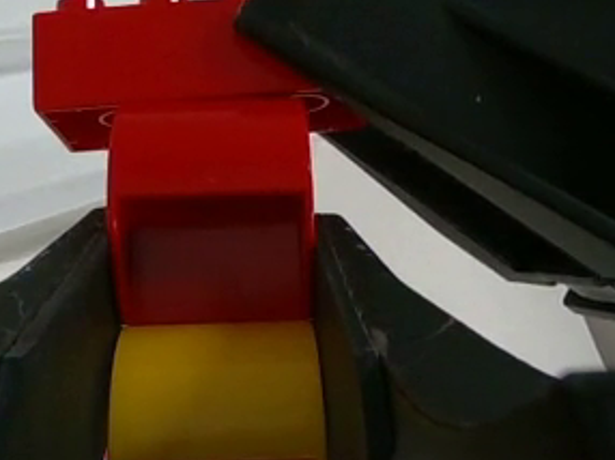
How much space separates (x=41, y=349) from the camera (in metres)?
0.09

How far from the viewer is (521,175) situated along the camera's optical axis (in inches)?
5.46

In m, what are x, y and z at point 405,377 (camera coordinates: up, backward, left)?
(-0.013, -0.079, -0.009)

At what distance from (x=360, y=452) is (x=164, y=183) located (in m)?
0.06

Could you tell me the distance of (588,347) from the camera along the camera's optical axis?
0.67 meters

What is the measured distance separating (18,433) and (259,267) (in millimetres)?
55

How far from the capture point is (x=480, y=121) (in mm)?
143

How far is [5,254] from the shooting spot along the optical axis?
0.35m

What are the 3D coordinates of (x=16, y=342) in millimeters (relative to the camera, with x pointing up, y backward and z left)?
(-12, -88, 30)

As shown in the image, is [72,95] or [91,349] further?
[72,95]

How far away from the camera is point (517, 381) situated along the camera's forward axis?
78 mm

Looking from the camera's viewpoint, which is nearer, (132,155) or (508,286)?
(132,155)

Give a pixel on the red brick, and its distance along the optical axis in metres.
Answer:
(207, 224), 0.127 metres

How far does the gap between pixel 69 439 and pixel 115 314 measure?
3.2 cm

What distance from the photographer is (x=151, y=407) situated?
0.12m

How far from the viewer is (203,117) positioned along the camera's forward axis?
131 mm

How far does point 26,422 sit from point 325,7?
9.0 centimetres

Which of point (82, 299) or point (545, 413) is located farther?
point (82, 299)
